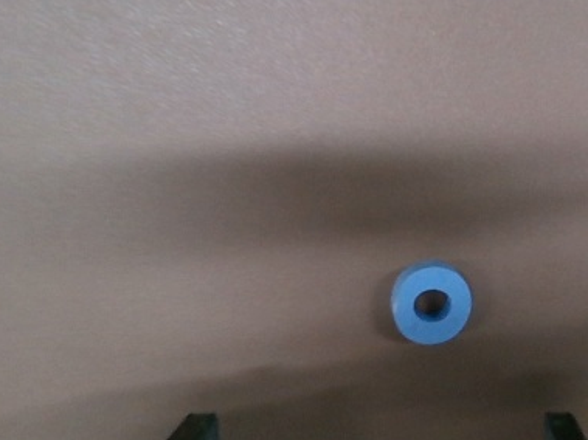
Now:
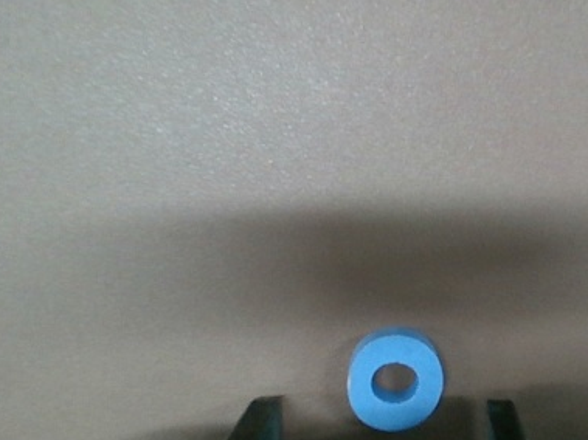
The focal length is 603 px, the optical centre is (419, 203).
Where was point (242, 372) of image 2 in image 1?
[303, 300]
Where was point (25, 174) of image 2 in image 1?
[112, 135]
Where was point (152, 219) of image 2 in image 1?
[225, 173]
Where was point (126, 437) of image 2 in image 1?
[207, 357]
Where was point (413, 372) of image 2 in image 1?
[447, 296]
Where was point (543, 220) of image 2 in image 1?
[551, 170]
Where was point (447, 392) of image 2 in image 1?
[474, 312]
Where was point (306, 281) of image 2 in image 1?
[356, 223]
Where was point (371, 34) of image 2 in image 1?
[411, 11]
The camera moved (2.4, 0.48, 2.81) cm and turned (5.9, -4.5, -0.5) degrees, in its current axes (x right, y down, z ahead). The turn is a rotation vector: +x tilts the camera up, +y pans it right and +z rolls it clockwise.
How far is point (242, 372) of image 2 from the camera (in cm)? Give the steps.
Match in image 1: (303, 300)
Lens distortion: small
Corrected for the turn = (303, 300) rotated by (-5.9, 4.5, 0.5) degrees = (348, 363)
Parallax in x = 348 − 242 = 106 px
Pixels from centre = 348 − 419 = -71 px
Depth = (focal length × move right − pixels from centre × move ahead) / parallax = (603 × 2.4 − (-71) × 2.81) / 106 = (1447.2 − (-199.51)) / 106 = 1646.71 / 106 = 15.5 cm
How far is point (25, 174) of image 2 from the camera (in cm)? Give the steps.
Match in image 1: (112, 135)
Lens distortion: small
Corrected for the turn = (112, 135) rotated by (-5.9, 4.5, 0.5) degrees = (171, 196)
Parallax in x = 171 − 25 = 146 px
Pixels from centre = 171 − 419 = -248 px
Depth = (focal length × move right − pixels from centre × move ahead) / parallax = (603 × 2.4 − (-248) × 2.81) / 146 = (1447.2 − (-696.88)) / 146 = 2144.08 / 146 = 14.7 cm
